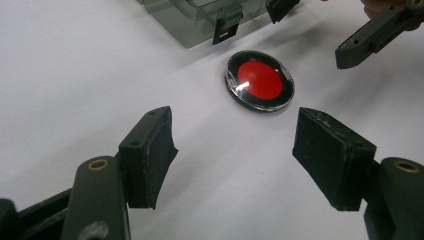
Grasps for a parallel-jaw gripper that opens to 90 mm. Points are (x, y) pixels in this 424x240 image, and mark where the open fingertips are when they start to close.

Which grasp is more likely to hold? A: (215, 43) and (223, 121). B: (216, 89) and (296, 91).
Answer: B

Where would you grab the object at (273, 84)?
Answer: [[213, 75], [297, 88]]

